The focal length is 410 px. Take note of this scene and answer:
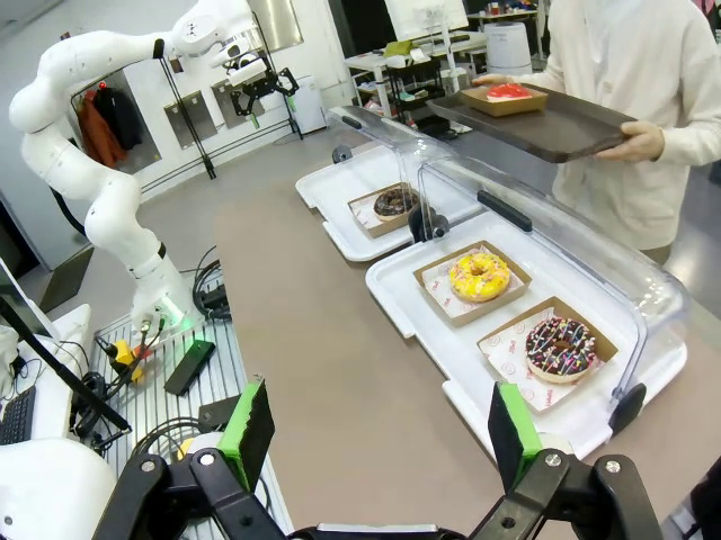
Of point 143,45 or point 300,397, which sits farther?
point 143,45

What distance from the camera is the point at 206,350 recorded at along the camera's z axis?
88.8cm

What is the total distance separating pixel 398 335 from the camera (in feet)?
1.991

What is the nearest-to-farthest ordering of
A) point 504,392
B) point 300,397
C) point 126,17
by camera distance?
1. point 504,392
2. point 300,397
3. point 126,17

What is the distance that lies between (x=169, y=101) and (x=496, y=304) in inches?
163.52

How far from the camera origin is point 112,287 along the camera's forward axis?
277.1cm

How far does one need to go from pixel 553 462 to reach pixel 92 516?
0.358m

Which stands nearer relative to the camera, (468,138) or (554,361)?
(554,361)

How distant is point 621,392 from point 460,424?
19.7 centimetres

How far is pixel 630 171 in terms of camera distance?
0.623 metres

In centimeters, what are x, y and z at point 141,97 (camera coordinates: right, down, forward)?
(-222.5, -184.5, 344.4)

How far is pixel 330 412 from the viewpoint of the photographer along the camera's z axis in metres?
0.533

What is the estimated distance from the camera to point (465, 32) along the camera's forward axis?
3193 millimetres

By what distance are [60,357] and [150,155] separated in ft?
11.747

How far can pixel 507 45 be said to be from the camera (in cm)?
273.0

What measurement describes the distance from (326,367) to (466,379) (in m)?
0.209

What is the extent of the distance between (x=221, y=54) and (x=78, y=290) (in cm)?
311.8

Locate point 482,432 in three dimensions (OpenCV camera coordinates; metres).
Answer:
(0.138, 0.174, 0.429)

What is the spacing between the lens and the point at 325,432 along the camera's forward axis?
51.0 cm

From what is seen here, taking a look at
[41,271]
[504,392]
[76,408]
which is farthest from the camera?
[41,271]

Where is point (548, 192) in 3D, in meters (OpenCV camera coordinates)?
(1.151, -0.532, 2.304)

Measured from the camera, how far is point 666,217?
0.650 meters

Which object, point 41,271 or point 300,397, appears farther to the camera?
point 41,271
